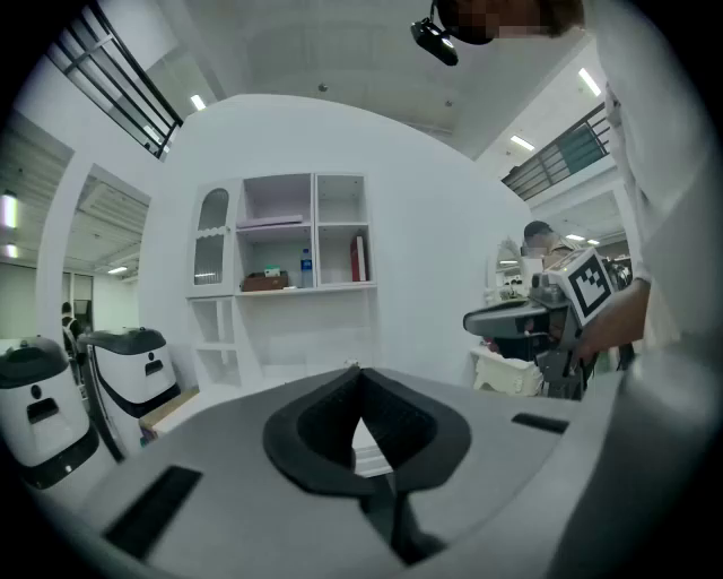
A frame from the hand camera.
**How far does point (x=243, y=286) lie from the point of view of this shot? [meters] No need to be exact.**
About 0.79 m

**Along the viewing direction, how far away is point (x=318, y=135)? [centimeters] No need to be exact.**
About 112 cm

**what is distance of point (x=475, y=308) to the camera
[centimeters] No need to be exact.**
About 118 cm

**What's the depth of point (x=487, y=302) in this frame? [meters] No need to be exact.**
About 1.18 m

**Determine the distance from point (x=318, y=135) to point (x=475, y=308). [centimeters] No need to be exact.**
About 191 cm

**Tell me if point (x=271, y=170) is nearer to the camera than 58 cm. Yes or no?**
No

